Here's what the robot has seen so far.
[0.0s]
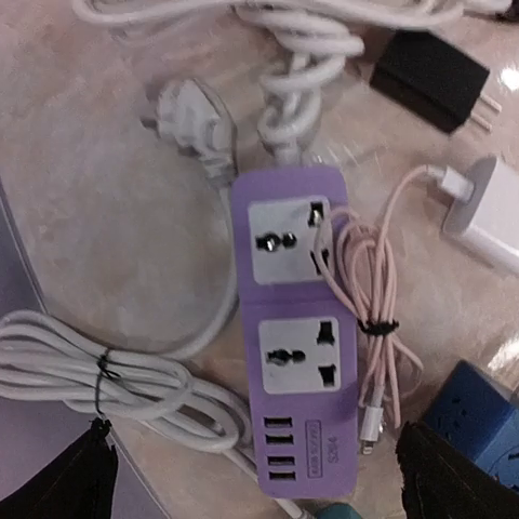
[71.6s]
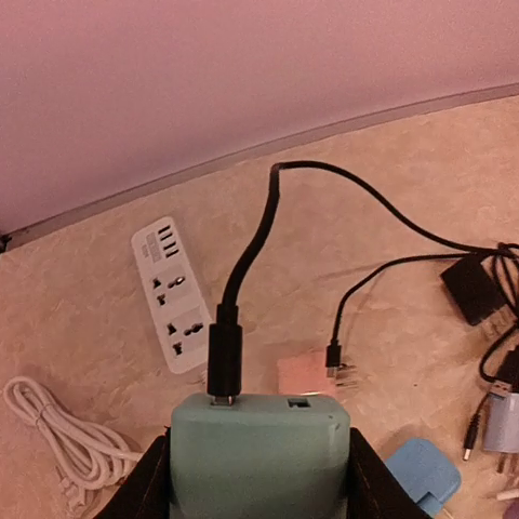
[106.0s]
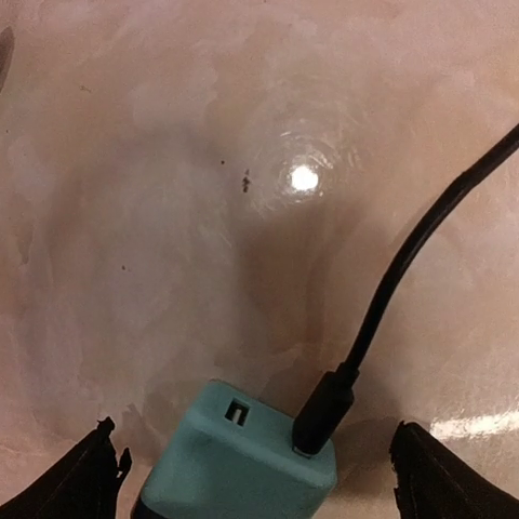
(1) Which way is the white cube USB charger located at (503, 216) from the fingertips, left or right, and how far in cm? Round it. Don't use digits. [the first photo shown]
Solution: Eleven centimetres right.
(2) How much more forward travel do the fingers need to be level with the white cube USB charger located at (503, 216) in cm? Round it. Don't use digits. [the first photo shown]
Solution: Seven centimetres.
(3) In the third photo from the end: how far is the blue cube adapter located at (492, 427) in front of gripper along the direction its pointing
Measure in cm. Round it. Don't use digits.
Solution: Two centimetres.
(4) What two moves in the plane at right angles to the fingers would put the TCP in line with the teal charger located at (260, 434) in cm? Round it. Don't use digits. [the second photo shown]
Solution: Zero centimetres right / two centimetres up.
